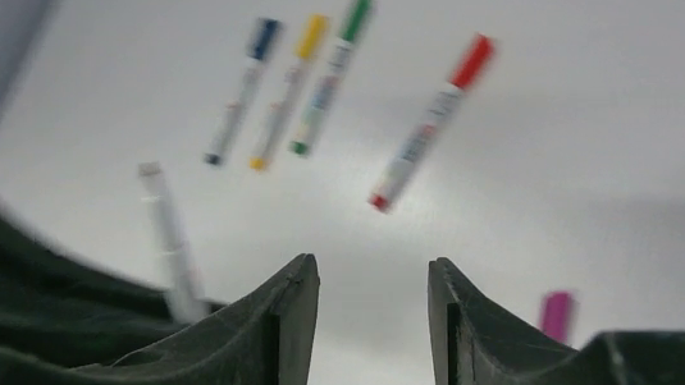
**Question:** Does the gripper overshoot the yellow-capped pen at (310, 42) with its fingertips when it advances 50 centimetres in its pointing direction?
**Answer:** yep

**Question:** In the camera image, which side of the green-capped pen at (361, 8) is the hand on: right or left?
**Answer:** right

**Question:** In the camera image, which side of the hand is the yellow-capped pen at (310, 42) on: right or left?
**Answer:** left

**Question:** i'm wondering: would 10 centimetres forward take the fingertips past the green-capped pen at (361, 8)?
**Answer:** nope

